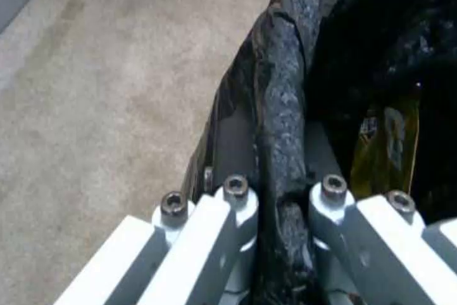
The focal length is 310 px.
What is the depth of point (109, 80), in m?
0.668
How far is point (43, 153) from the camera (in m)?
0.522
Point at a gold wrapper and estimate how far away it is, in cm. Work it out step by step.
Position in the image: (386, 140)
Opposite edges: (358, 136), (416, 144)
Size in the image = sqrt((416 - 358)**2 + (144 - 136)**2) = 59 px
Physical size ~ 3.9 cm
Distance from the camera = focal length * physical size / size in the image = 310 * 3.9 / 59 = 20.5 cm
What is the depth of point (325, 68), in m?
0.192
